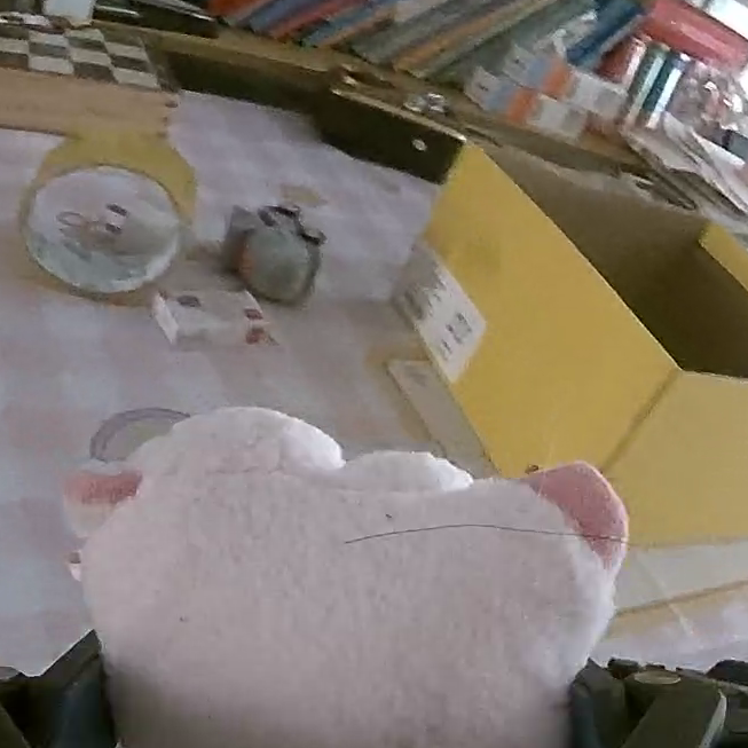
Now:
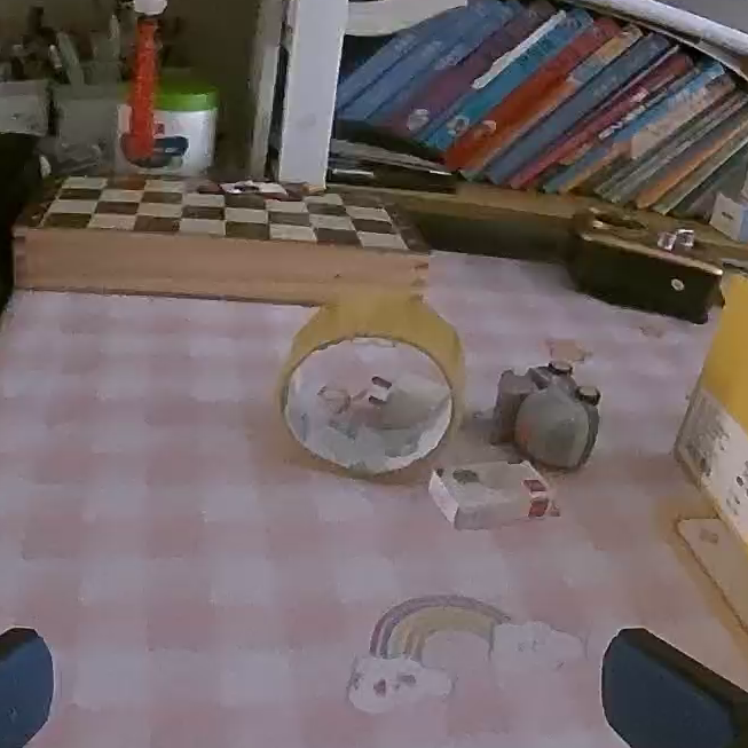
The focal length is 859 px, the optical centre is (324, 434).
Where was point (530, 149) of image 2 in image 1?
[295, 3]
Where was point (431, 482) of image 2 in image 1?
[155, 305]
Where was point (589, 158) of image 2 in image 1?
[352, 18]
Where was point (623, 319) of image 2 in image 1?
[361, 171]
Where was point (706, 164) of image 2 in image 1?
[469, 37]
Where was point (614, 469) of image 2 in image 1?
[332, 307]
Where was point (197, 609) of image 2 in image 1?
out of view
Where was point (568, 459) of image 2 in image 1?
[287, 293]
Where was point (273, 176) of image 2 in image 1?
[40, 9]
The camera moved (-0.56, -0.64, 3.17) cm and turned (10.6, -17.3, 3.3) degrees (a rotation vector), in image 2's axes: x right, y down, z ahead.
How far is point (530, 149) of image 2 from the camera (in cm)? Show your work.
Same point in image 1: (295, 3)
Lens distortion: too large to triangulate
Depth by eye ≈ 78.9 cm
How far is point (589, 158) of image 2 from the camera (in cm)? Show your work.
Same point in image 1: (352, 18)
Lens distortion: too large to triangulate
Depth by eye ≈ 80.1 cm
